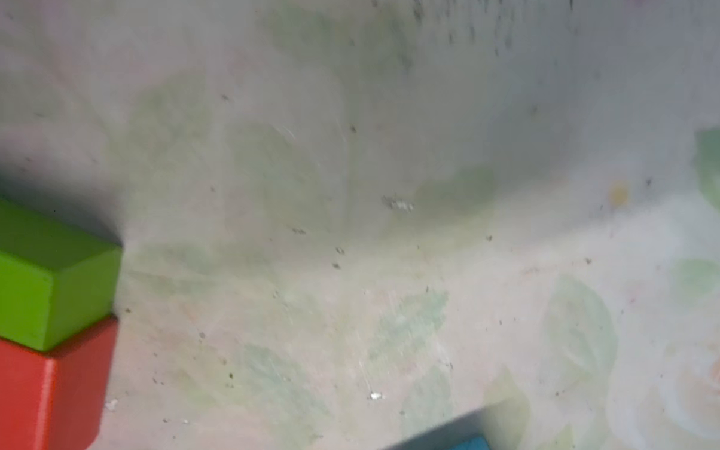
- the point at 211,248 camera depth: 7 inches.
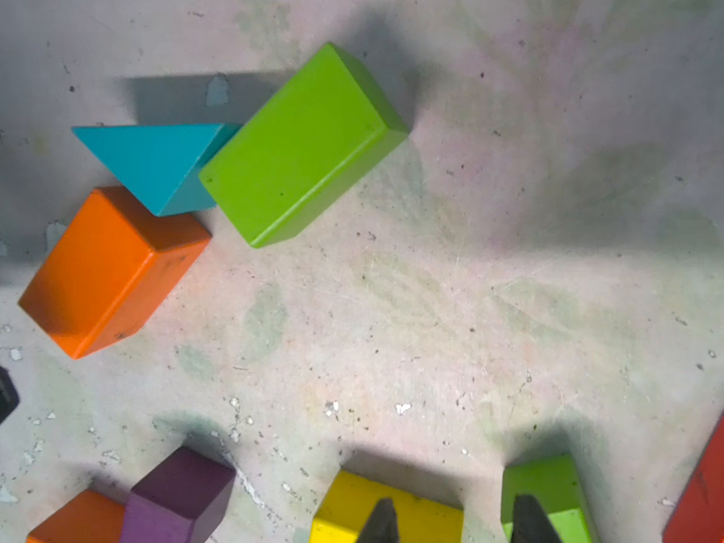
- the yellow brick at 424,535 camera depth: 7 inches.
